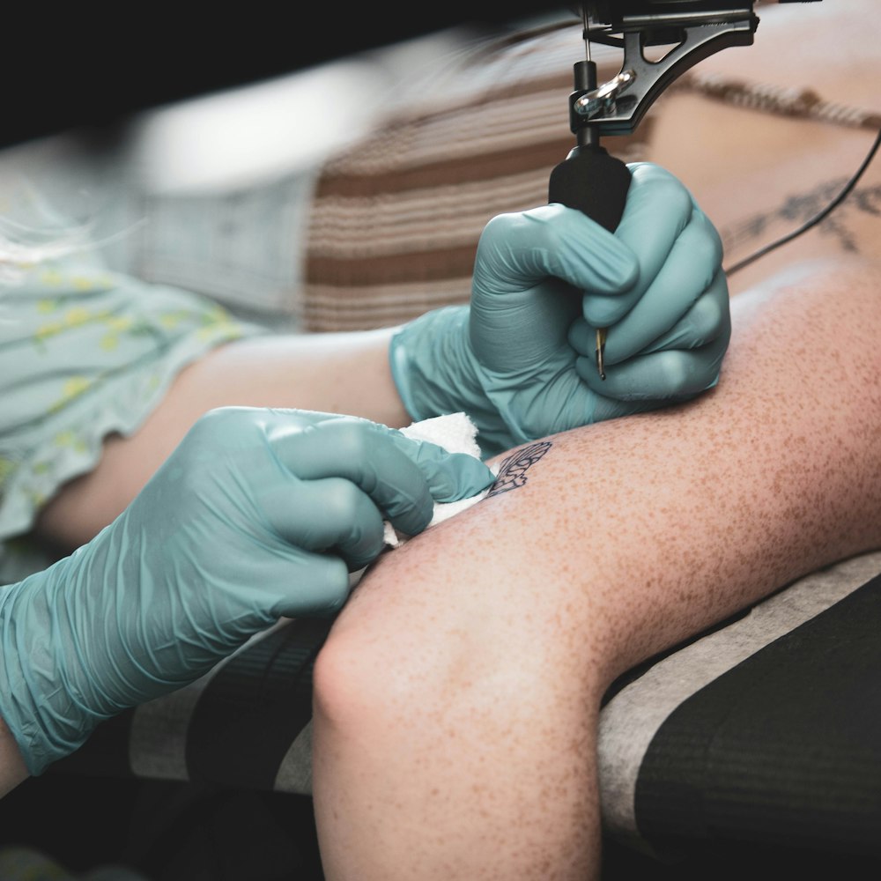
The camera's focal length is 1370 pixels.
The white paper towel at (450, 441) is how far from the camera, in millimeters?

559mm or so.

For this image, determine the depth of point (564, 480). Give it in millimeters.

Depth: 529mm.

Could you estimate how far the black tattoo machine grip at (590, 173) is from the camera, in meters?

0.530m from the camera.

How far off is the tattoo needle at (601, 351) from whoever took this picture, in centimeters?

It's 53.4cm away.

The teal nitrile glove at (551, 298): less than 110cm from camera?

yes

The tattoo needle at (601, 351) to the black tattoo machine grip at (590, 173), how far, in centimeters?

Straight line: 6.9cm.

